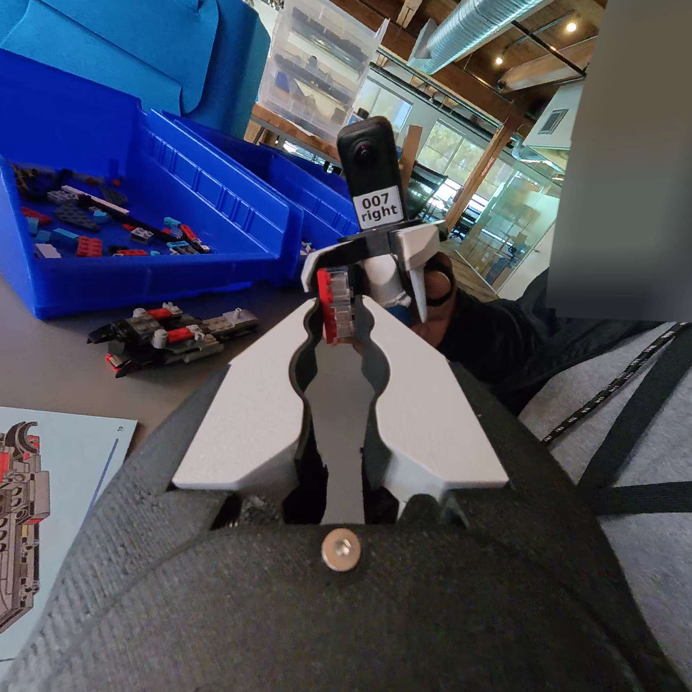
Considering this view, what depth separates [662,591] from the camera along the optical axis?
0.175 meters

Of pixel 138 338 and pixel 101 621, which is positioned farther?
pixel 138 338

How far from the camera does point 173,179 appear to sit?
37.8 centimetres

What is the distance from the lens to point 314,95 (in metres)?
1.418

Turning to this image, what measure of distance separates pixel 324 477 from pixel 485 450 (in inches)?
6.53

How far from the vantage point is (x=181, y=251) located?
1.108ft

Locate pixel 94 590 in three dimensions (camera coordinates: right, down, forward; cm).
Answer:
(-3.9, 3.8, 5.0)

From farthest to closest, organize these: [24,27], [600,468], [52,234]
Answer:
[24,27] > [52,234] > [600,468]

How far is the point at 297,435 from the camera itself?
0.074 m

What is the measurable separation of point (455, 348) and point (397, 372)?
26.4 cm

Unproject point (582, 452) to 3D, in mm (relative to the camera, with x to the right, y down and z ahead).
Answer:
(172, 77, 238)

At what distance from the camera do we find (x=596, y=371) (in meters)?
0.262

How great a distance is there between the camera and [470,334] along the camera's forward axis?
0.333 meters

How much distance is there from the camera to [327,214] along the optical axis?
53.7 centimetres

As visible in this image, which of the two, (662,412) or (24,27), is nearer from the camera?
(662,412)

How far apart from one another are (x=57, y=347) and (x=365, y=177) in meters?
0.251

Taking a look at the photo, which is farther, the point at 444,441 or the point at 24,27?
the point at 24,27

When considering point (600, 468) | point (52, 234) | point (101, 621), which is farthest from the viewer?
point (52, 234)

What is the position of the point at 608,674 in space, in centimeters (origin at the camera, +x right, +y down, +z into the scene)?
(3.2, 4.0, 4.1)

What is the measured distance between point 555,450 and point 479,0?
4356mm

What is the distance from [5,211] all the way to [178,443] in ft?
0.629

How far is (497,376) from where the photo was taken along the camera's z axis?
352 millimetres

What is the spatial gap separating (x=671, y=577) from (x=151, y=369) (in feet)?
1.069
